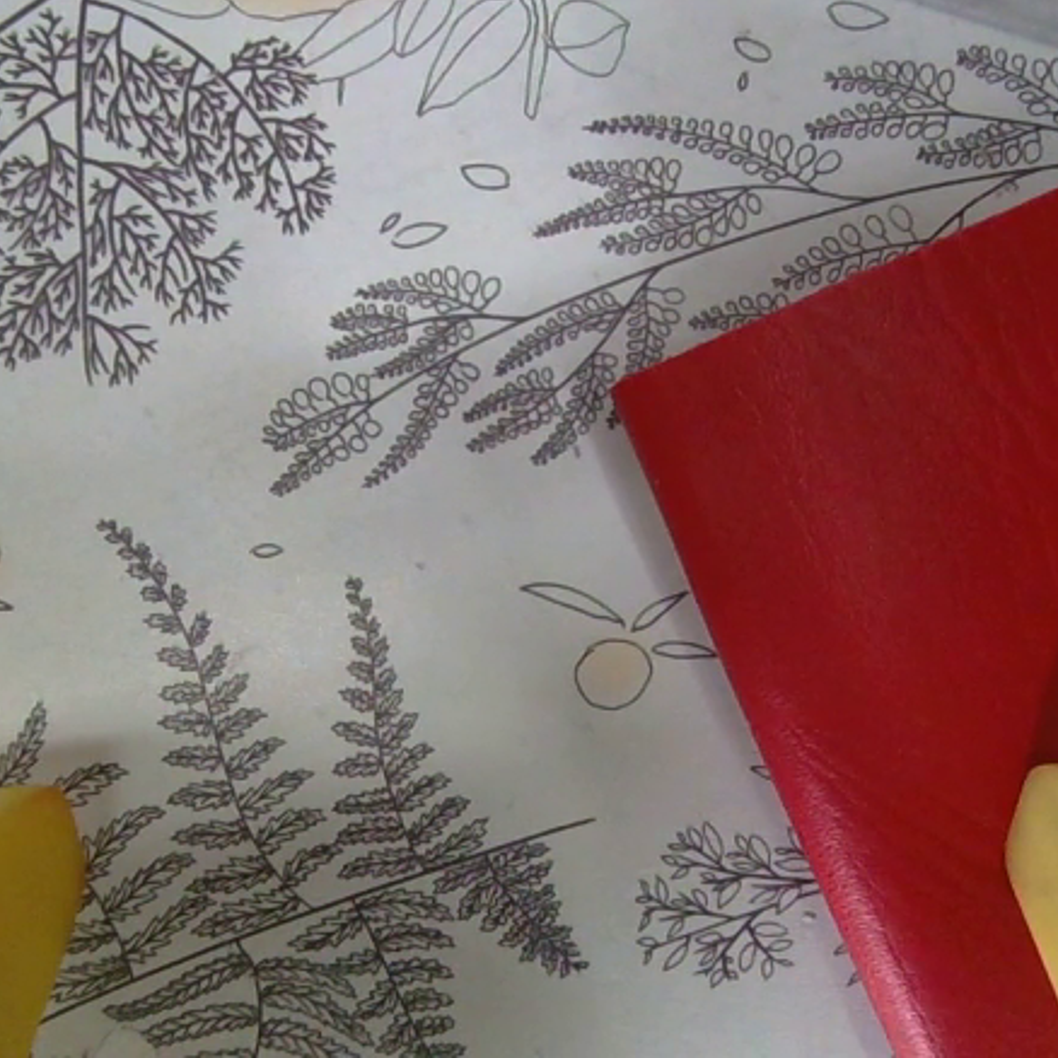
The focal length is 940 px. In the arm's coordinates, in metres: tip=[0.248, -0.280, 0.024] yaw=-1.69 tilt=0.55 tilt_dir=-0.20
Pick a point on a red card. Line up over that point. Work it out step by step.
Red card: pixel (972, 491)
Spot straight below the gripper: (540, 799)
Gap right in the picture ≈ 0.042 m
Gap up in the picture ≈ 0.033 m
Picture right, in the arm's axes = (cos(yaw), sin(yaw)) = (cos(-1.69), sin(-1.69)) = (-0.119, -0.993)
Picture up, in the arm's axes = (-sin(yaw), cos(yaw)) = (0.993, -0.119)
Move = gap right × picture right + gap up × picture up = 0.042 × (-0.119, -0.993) + 0.033 × (0.993, -0.119) = (0.028, -0.046) m
New position = tip + move = (0.248, -0.280) + (0.028, -0.046) = (0.276, -0.326) m
Distance to move = √(0.028² + (-0.046)²) = 0.054 m
Lined up already (within 0.02 m)? 0.054 ≥ 0.02, so no
